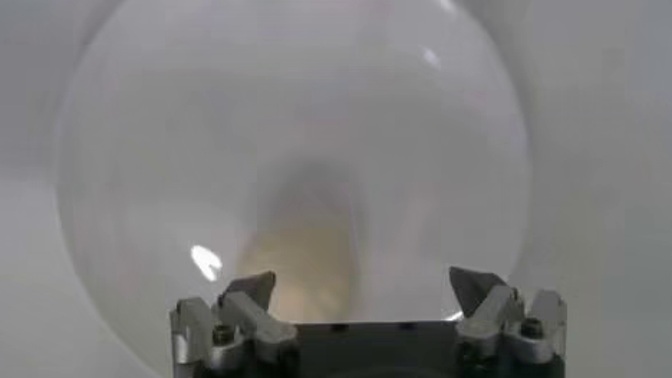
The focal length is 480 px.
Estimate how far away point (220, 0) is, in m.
0.313
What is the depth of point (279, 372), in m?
0.139
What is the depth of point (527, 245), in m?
0.349
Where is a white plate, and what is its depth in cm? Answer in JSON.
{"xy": [293, 138], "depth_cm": 32.7}
